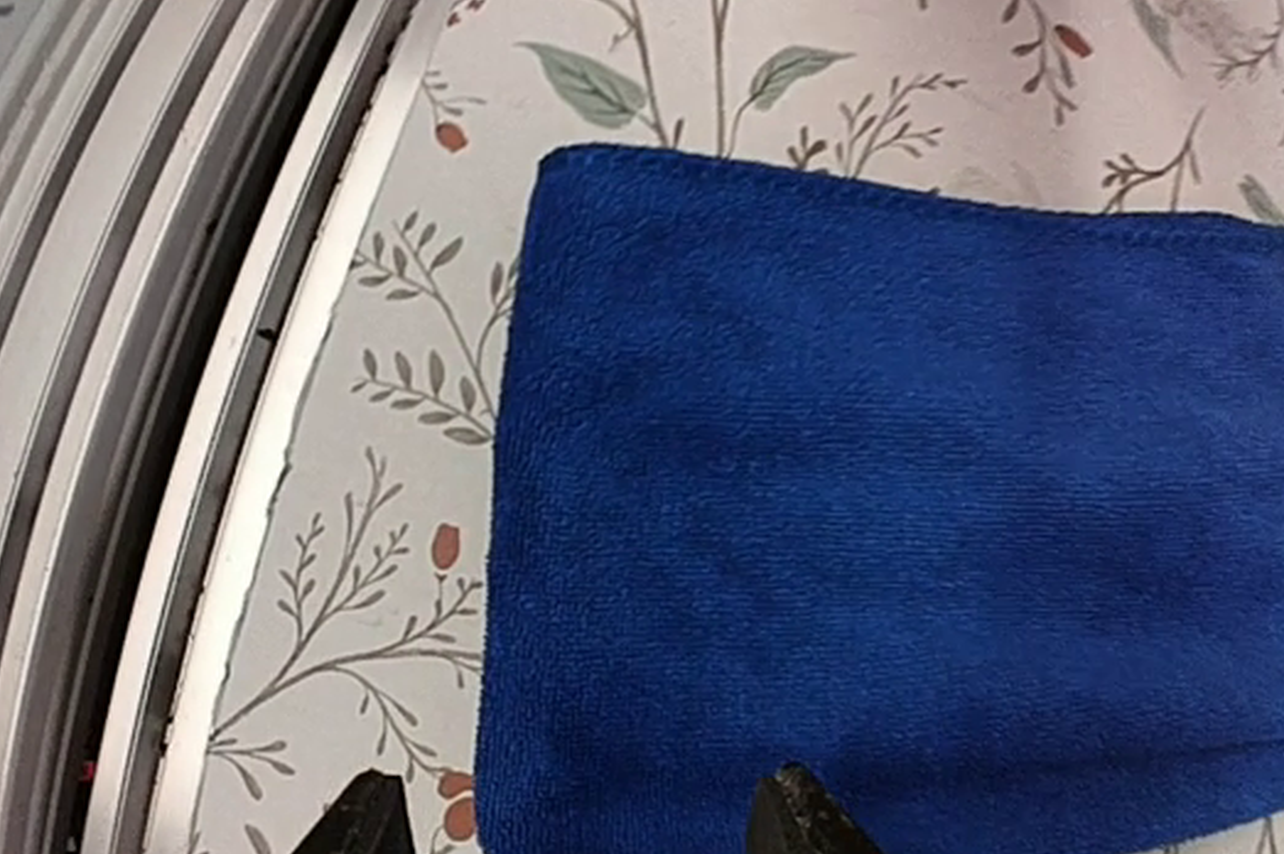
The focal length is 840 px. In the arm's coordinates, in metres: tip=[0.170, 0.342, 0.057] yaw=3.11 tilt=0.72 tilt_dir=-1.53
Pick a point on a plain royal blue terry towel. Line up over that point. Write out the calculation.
Plain royal blue terry towel: at (921, 496)
Going straight down, the gripper lands at: (594, 759)
Offset right in the image ≈ 0.059 m
Offset up in the image ≈ 0.041 m
Image right, in the arm's axes = (cos(yaw), sin(yaw)) = (cos(3.11), sin(3.11)) = (-1.000, 0.032)
Image up, in the arm's axes = (-sin(yaw), cos(yaw)) = (-0.032, -1.000)
Move = offset right * image right + offset up * image up = 0.059 * (-1.000, 0.032) + 0.041 * (-0.032, -1.000) = (-0.060, -0.039) m
Goal = tip + move = (0.170, 0.342) + (-0.060, -0.039) = (0.110, 0.303) m
Length of the move = sqrt((-0.060)^2 + (-0.039)^2) = 0.072 m
Lined up before the move (within 0.02 m)? 0.072 >= 0.02, so no
